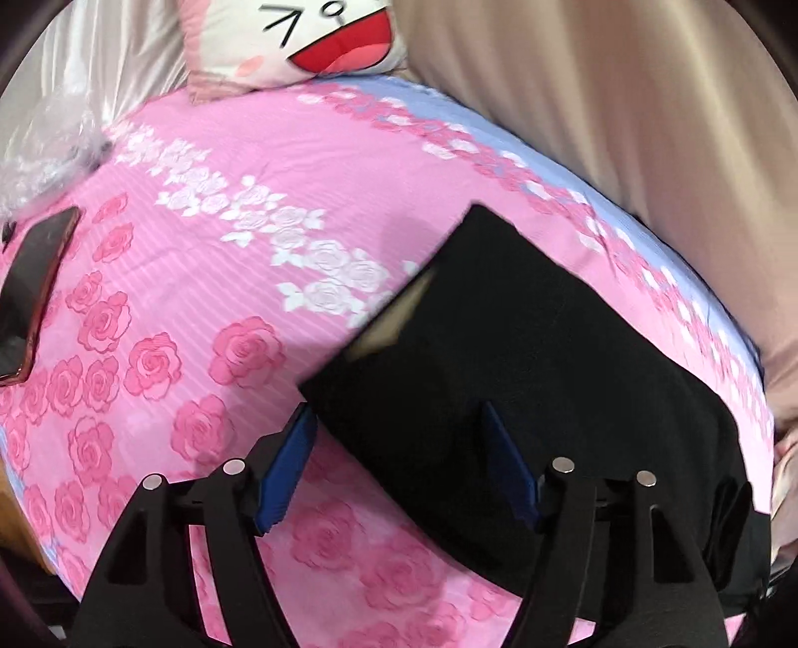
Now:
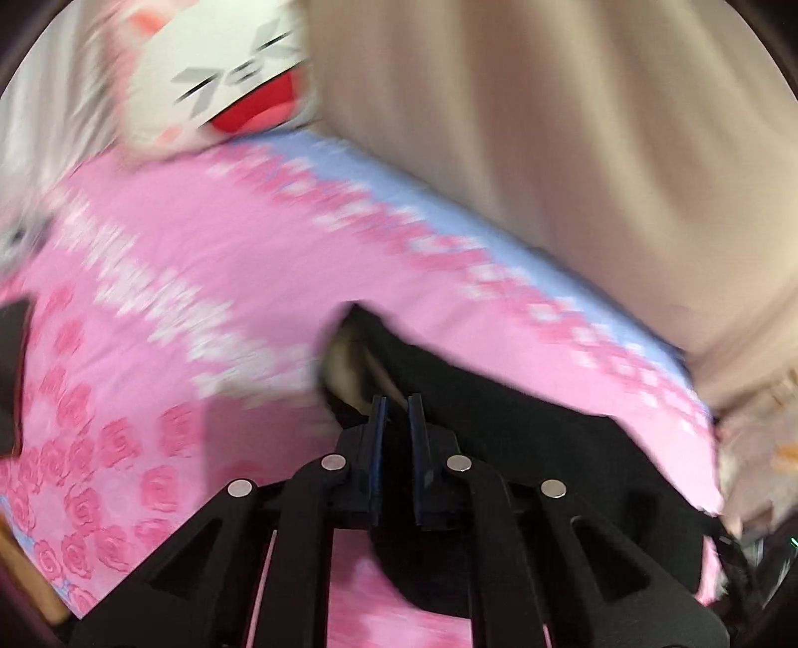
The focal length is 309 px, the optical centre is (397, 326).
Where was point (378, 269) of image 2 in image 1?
[494, 201]
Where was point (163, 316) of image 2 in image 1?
[239, 220]
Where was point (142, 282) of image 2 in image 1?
[214, 188]
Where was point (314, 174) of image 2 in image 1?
[412, 112]
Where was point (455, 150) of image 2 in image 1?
[559, 100]
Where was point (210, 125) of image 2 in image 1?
[292, 62]
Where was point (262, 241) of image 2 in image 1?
[363, 158]
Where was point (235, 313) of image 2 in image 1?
[332, 221]
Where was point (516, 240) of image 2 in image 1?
[618, 203]
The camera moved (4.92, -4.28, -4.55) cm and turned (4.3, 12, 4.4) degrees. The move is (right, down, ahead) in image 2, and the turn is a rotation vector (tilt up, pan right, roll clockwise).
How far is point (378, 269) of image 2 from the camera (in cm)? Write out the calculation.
In image 1: (494, 201)
Lens distortion: too large to triangulate
Depth by eye ≈ 35.2 cm
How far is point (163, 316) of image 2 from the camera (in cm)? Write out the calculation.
In image 1: (239, 220)
Lens distortion: too large to triangulate
Depth by eye ≈ 20.7 cm
